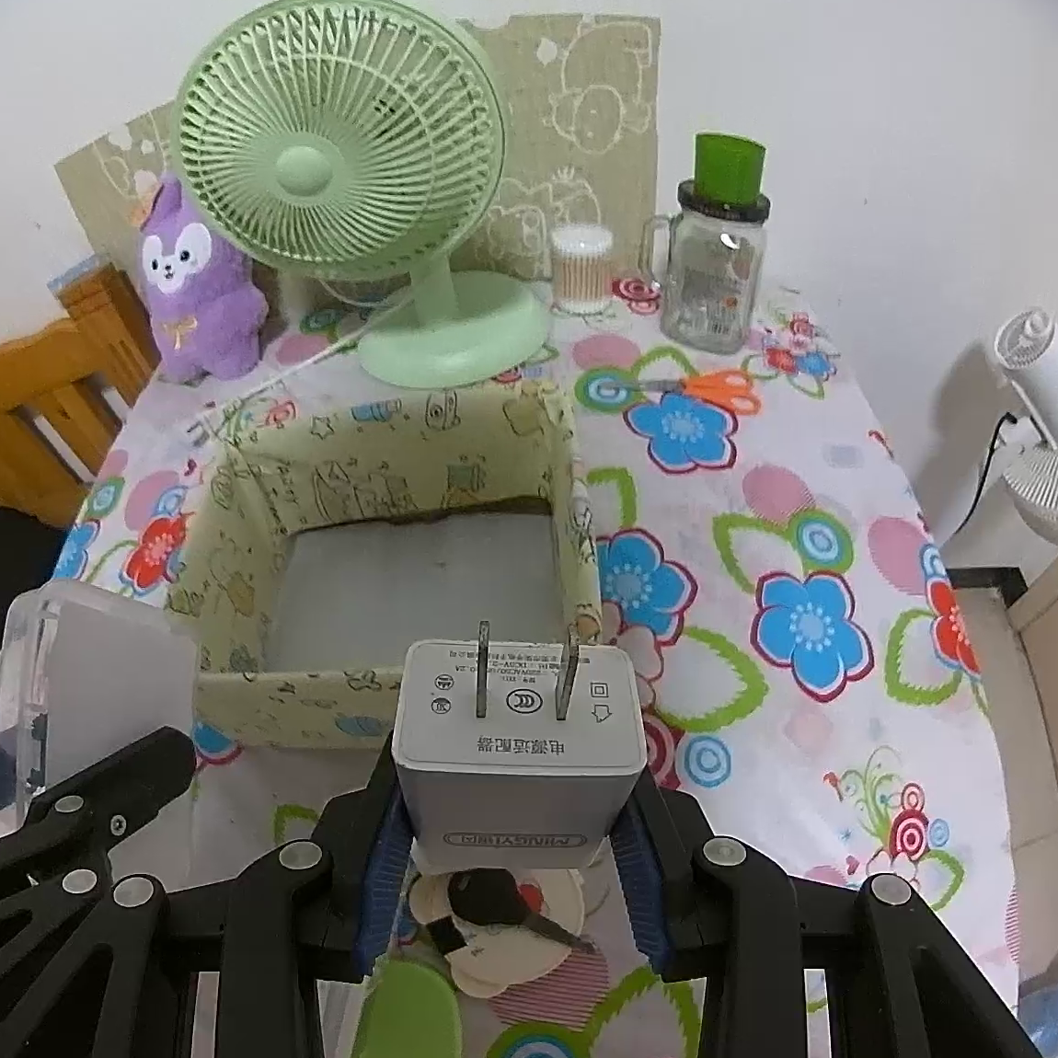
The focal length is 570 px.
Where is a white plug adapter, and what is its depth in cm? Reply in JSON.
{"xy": [519, 741], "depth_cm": 8.6}
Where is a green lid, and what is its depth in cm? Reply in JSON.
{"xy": [409, 1023], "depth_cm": 21.4}
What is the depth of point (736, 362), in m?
0.426
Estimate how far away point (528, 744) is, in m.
0.085
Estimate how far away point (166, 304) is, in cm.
40.9
